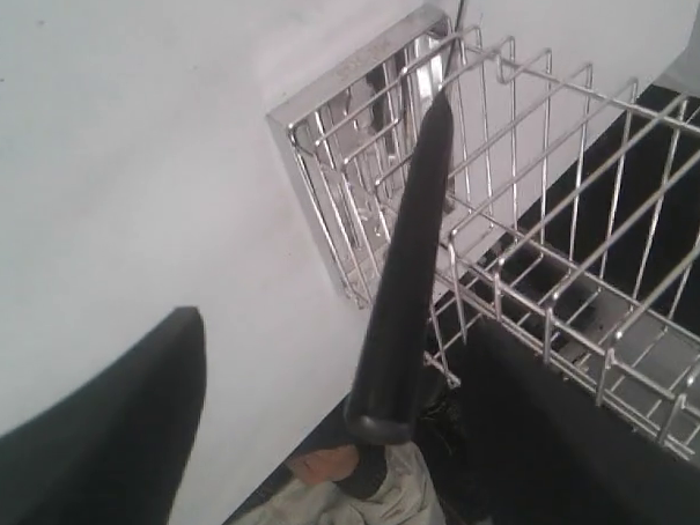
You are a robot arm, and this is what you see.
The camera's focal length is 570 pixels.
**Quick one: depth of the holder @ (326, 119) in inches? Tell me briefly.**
Roughly 10.8 inches from the viewpoint.

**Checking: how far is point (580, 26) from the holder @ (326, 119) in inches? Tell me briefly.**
approx 9.0 inches

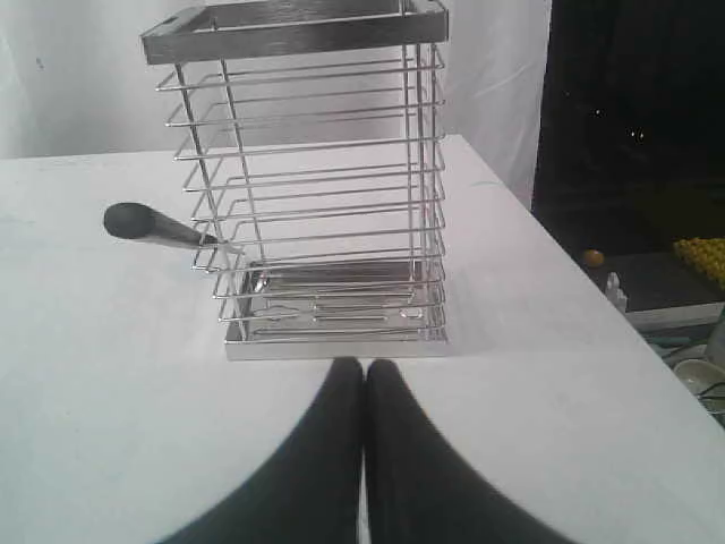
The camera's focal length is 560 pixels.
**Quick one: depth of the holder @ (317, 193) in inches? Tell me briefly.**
Roughly 24.0 inches from the viewpoint.

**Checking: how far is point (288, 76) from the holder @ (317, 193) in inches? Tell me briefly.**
approx 8.8 inches

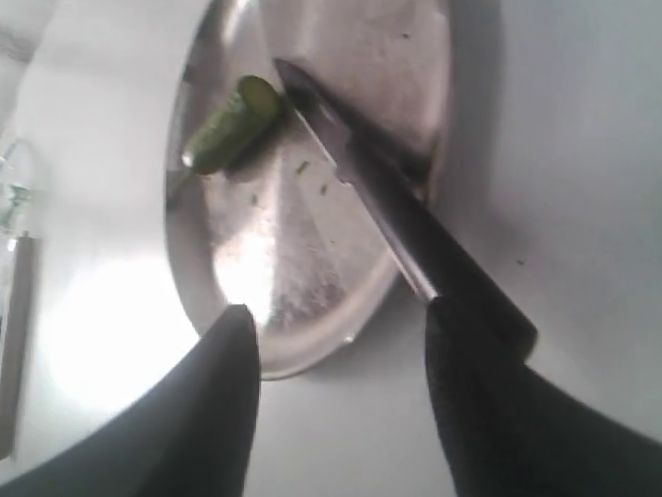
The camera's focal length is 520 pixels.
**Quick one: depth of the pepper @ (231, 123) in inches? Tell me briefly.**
Roughly 11.8 inches from the viewpoint.

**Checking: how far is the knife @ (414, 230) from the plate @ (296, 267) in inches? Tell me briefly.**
approx 5.0 inches

